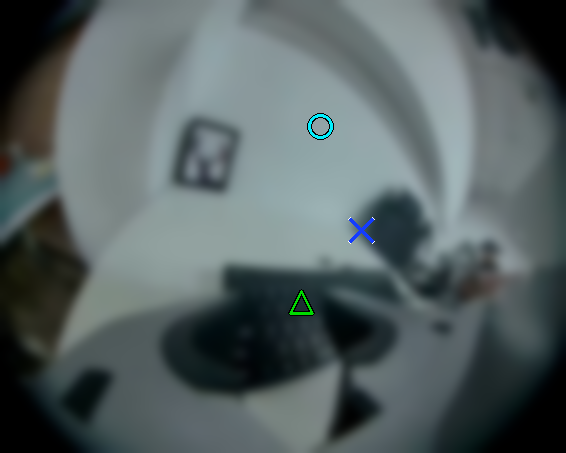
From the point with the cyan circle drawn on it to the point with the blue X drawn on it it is 715 mm.
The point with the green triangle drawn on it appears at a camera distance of 148 mm.
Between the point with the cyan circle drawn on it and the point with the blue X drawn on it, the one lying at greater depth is the point with the blue X drawn on it.
